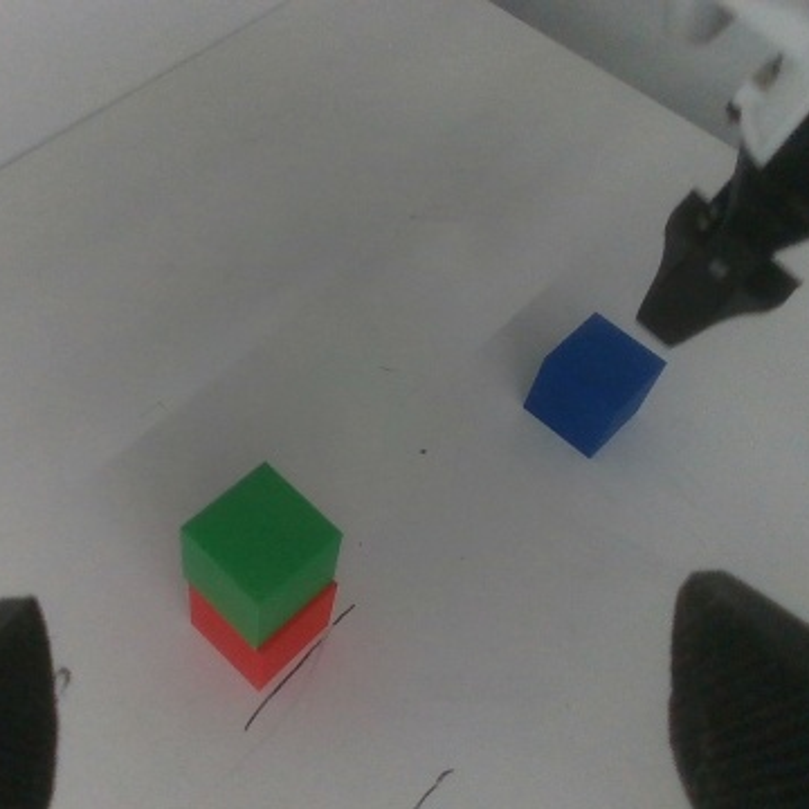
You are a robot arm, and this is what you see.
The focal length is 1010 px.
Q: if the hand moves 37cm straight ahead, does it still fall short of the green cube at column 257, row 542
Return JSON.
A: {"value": false}
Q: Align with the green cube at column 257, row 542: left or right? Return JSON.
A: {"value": "left"}
